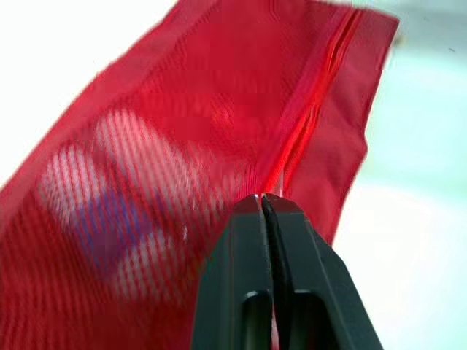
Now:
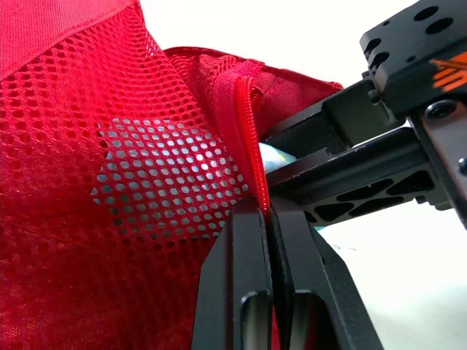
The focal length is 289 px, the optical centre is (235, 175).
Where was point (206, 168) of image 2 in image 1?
out of view
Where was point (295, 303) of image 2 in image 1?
on the gripper
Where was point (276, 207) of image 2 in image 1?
on the gripper
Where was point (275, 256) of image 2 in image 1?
on the gripper
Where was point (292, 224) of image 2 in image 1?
on the gripper
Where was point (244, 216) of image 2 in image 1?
on the gripper
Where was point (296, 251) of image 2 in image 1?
on the gripper
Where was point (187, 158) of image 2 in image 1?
out of view
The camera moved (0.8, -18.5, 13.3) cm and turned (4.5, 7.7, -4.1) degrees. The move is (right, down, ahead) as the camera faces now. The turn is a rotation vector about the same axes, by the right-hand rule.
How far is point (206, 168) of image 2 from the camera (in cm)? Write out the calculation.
Same point in image 1: out of view, so can't triangulate
Depth ≈ 10.9 cm
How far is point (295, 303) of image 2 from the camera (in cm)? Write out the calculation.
Same point in image 1: it moves with the camera, so can't triangulate
Depth ≈ 5.7 cm
